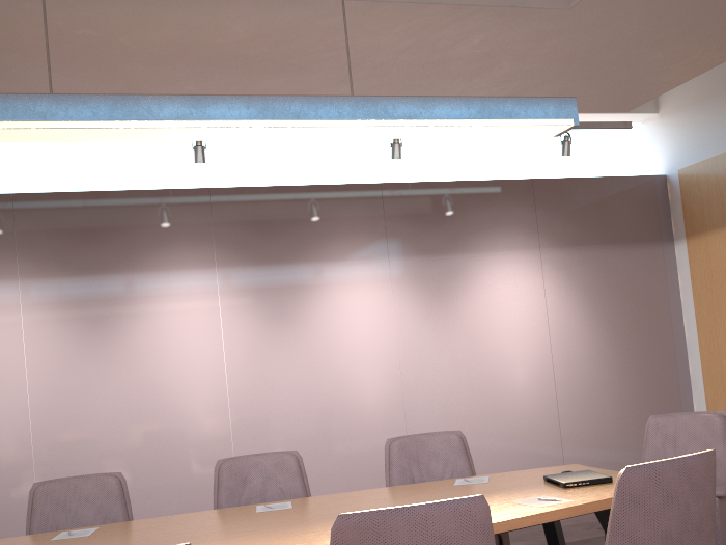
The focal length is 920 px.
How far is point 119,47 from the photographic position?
474 centimetres

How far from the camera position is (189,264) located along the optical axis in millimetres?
7810

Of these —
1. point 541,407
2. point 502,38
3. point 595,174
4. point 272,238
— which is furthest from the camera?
point 595,174

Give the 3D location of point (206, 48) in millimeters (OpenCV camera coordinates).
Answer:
(-806, -1158, 4866)

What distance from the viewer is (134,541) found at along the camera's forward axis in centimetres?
379

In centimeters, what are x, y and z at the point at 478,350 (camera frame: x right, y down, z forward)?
(108, 72, 850)

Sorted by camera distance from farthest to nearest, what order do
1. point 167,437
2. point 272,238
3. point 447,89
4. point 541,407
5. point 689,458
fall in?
point 541,407
point 272,238
point 167,437
point 447,89
point 689,458

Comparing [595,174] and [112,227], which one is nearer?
[112,227]

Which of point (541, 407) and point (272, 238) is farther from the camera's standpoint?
point (541, 407)

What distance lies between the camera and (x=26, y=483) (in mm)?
7201

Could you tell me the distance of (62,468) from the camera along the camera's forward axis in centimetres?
729

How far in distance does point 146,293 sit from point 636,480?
17.8 ft

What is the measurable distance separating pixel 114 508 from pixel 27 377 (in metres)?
2.87

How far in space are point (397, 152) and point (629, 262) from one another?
3.24m

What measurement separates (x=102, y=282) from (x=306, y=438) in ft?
7.02

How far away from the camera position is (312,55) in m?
5.12

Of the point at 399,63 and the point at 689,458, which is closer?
the point at 689,458

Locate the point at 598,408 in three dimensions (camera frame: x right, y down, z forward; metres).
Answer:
(2.29, 1.32, 8.81)

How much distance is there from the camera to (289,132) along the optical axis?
13.1ft

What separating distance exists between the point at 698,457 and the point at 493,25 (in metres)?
2.70

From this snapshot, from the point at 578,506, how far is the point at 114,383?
193 inches

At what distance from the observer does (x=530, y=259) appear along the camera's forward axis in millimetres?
8791

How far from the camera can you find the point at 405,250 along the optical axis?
841 cm
